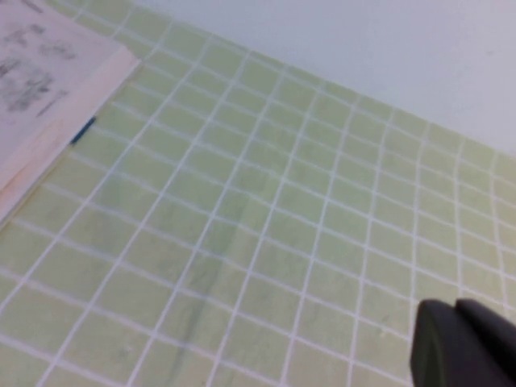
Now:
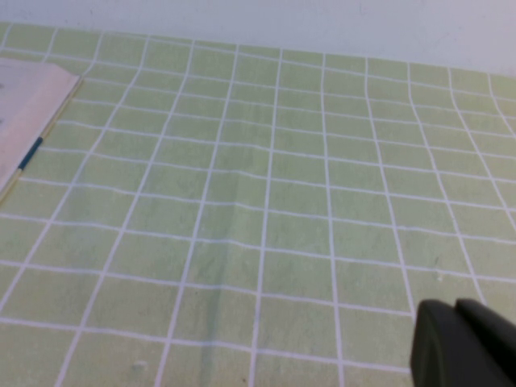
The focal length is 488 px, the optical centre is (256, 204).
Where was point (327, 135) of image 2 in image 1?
[335, 176]
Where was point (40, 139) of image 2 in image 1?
[94, 118]
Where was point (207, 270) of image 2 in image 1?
[200, 280]
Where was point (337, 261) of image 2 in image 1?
[306, 298]
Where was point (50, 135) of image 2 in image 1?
[103, 116]
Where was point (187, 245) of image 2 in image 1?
[189, 253]
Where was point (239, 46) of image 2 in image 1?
[284, 63]
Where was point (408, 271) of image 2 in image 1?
[359, 322]
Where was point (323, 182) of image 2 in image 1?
[317, 222]
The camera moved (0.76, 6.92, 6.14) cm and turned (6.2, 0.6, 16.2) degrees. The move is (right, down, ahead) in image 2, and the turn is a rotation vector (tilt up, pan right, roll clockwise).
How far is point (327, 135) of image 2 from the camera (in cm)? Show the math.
Match in image 1: (335, 176)
Lens distortion: small
Corrected for the turn = (335, 176) rotated by (-6.2, -0.6, -16.2) degrees = (326, 208)
Disparity in y = 208 - 135 = 73 px
Pixels from centre = 208 - 204 = 4 px
Depth = (focal length * move down - pixels from centre * move ahead) / disparity = (488 * 6.92 - 4 * 6.14) / 73 = (3376.96 - 24.56) / 73 = 3352.4 / 73 = 45.9 cm
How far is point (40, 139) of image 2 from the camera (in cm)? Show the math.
Match in image 1: (94, 118)
Lens distortion: small
Corrected for the turn = (94, 118) rotated by (-6.2, -0.6, -16.2) degrees = (80, 220)
Disparity in y = 220 - 139 = 81 px
Pixels from centre = 220 - 204 = 16 px
Depth = (focal length * move down - pixels from centre * move ahead) / disparity = (488 * 6.92 - 16 * 6.14) / 81 = (3376.96 - 98.24) / 81 = 3278.72 / 81 = 40.5 cm
